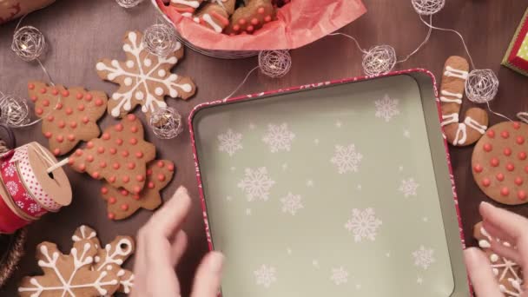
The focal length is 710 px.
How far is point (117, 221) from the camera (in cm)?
71.6
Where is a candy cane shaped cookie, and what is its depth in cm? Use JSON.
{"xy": [455, 104], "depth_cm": 70.8}
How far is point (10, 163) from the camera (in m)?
0.654
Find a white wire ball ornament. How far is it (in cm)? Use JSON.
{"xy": [161, 40], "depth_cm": 71.0}
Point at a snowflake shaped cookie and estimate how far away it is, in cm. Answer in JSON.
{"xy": [143, 78], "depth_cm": 71.7}
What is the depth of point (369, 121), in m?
0.690
